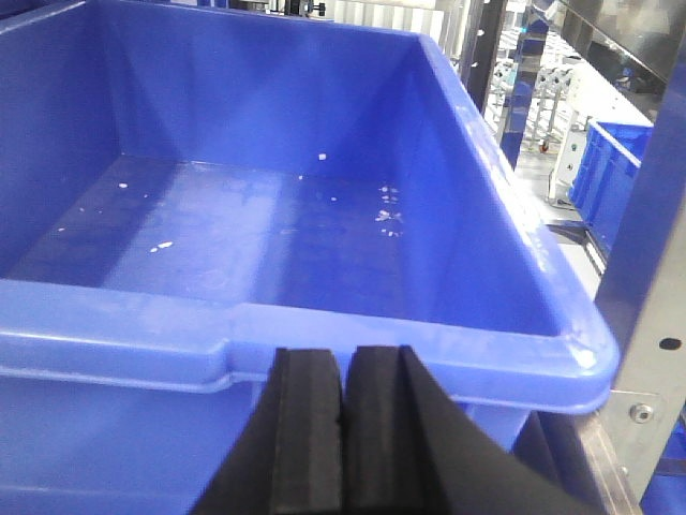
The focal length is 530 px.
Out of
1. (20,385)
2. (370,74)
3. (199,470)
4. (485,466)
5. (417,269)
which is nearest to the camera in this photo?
(485,466)

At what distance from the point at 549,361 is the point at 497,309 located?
0.074 meters

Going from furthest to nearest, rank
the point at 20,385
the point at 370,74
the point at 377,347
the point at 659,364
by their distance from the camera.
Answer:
the point at 370,74 → the point at 659,364 → the point at 20,385 → the point at 377,347

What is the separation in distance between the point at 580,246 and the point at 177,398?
3.146 feet

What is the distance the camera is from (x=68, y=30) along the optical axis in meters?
0.468

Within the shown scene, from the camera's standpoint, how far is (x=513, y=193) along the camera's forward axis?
9.78 inches

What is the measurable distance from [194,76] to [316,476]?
546 millimetres

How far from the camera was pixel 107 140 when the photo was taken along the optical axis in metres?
0.560

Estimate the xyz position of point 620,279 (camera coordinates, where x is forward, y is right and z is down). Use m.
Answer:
(0.328, 0.169, 0.024)

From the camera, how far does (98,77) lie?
1.742 ft

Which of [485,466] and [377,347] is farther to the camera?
[377,347]

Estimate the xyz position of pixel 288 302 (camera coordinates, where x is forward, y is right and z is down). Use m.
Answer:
(0.418, -0.043, 0.049)

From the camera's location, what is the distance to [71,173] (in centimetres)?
49.3

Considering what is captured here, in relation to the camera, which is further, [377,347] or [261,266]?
[261,266]

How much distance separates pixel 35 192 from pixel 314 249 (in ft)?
0.769

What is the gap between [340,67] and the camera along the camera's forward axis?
55.4 centimetres

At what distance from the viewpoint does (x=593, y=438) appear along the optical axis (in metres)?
0.321

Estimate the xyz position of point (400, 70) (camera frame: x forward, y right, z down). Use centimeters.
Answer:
(55.6, 5.9, -17.7)

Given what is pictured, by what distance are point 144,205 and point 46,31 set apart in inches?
6.51

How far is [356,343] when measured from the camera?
15.3 cm

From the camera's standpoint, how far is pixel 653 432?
340mm

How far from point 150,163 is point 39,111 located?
161 millimetres
